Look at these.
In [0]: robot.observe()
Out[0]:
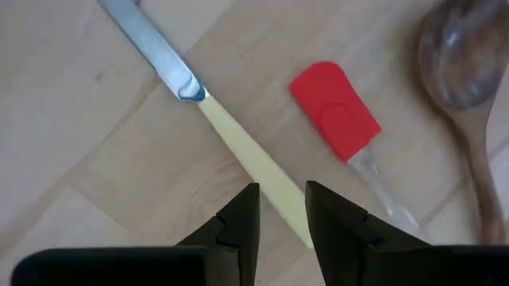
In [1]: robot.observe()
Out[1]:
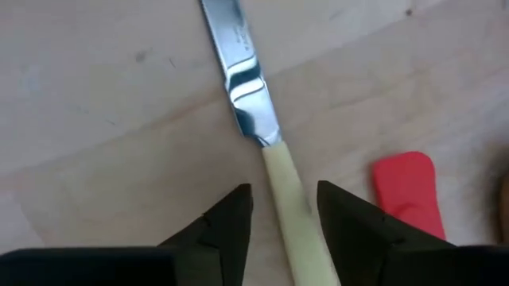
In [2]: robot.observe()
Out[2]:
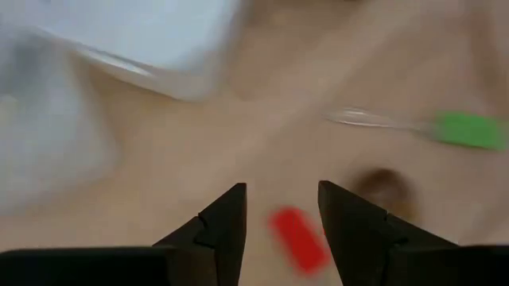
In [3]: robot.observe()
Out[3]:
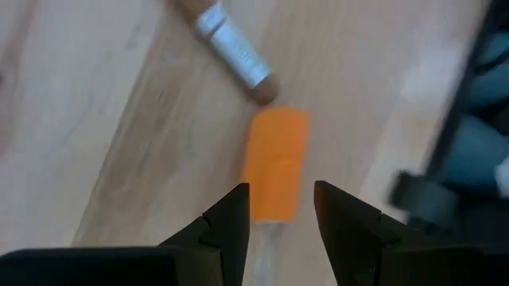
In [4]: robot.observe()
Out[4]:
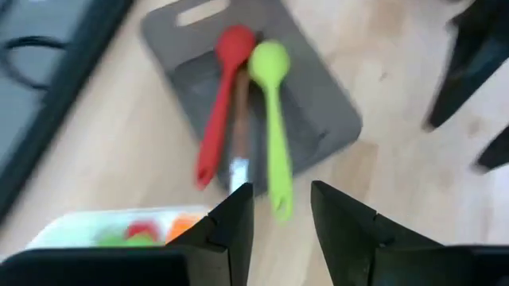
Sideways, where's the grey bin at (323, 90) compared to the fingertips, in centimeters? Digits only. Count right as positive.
+6.9
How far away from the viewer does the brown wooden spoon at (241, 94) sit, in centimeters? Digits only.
25.0
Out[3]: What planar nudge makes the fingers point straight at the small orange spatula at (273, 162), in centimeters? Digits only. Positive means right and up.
(-0.2, +0.4)
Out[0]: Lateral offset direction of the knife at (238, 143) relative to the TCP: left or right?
left
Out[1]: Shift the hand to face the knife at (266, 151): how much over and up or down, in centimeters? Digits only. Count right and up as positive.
(-0.6, +1.7)
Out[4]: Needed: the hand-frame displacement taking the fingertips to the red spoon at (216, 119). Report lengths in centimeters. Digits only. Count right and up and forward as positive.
(-4.5, +0.1, +12.0)
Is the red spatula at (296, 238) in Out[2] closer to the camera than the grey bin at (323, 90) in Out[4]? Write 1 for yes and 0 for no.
1
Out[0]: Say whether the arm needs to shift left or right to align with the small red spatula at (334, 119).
right
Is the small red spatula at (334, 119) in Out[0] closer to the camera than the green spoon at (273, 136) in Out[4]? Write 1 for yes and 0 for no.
1
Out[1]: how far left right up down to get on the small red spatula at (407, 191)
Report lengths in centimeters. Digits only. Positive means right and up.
(+5.6, -0.2)
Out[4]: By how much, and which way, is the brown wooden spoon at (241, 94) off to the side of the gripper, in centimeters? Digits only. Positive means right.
-2.6
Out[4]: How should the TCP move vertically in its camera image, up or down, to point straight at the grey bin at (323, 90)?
up
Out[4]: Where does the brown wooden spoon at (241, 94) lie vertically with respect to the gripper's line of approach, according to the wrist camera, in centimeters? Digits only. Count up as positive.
+1.6
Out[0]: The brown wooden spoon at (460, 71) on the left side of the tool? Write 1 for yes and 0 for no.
0
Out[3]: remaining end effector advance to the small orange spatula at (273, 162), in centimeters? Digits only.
2.1
